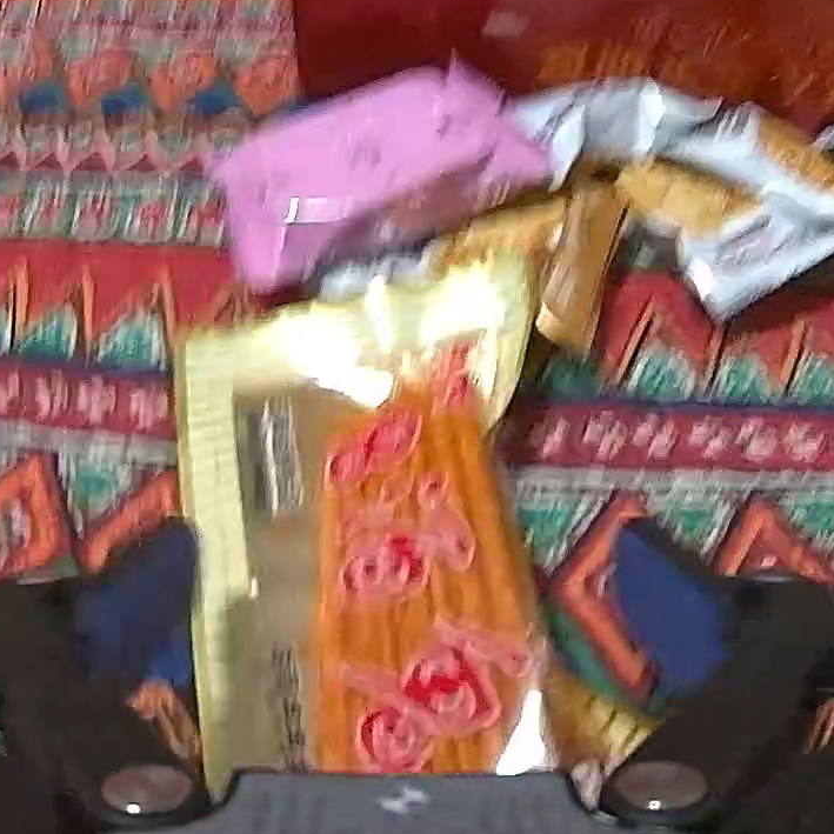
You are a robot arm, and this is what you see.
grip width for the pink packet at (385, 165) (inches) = 3.3
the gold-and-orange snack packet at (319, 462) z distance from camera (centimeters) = 18.4
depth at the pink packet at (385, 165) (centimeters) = 24.3
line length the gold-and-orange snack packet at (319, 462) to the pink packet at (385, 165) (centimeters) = 9.5
